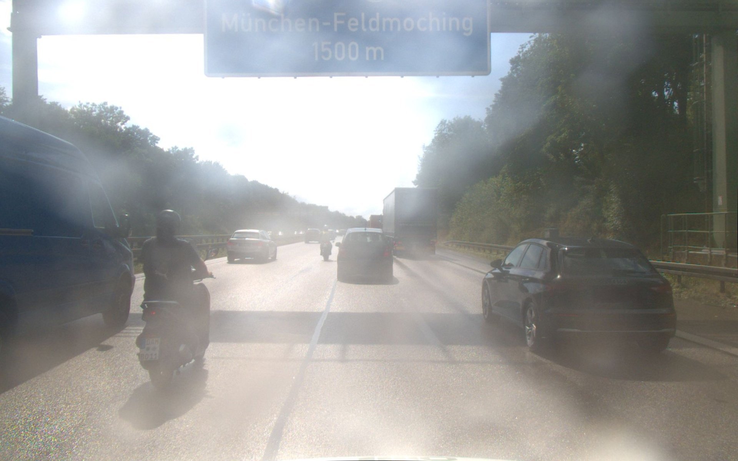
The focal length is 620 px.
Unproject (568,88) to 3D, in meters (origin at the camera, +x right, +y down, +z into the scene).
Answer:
(8.42, -5.72, 26.95)

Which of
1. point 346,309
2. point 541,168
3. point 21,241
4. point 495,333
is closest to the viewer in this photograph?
point 21,241

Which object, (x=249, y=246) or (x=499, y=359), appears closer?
(x=499, y=359)

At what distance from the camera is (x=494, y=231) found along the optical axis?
49.9m

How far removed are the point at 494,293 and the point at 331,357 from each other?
3.91 metres

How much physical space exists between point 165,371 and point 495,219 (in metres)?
47.4

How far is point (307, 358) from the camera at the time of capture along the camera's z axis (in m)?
7.48

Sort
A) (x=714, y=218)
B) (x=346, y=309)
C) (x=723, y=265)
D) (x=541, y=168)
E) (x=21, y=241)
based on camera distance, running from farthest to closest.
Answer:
1. (x=541, y=168)
2. (x=714, y=218)
3. (x=723, y=265)
4. (x=346, y=309)
5. (x=21, y=241)

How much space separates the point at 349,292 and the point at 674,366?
9.32 meters

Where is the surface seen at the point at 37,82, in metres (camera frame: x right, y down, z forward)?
(-9.62, -3.91, 17.67)

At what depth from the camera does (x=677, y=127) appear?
1063 inches

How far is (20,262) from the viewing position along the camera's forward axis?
21.3ft

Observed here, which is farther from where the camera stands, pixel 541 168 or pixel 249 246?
pixel 541 168

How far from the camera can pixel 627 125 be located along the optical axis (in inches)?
1034

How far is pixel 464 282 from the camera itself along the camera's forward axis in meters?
18.8

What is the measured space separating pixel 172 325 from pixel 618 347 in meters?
5.59

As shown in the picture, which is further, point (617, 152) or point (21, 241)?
point (617, 152)

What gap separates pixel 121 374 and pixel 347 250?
13622 mm

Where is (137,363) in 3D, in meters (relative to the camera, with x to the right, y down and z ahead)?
(-1.97, 1.08, 5.14)

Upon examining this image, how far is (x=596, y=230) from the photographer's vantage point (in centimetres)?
3120

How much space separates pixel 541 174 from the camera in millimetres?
48983

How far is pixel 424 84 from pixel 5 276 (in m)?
13.1

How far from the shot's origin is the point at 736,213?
58.6 ft
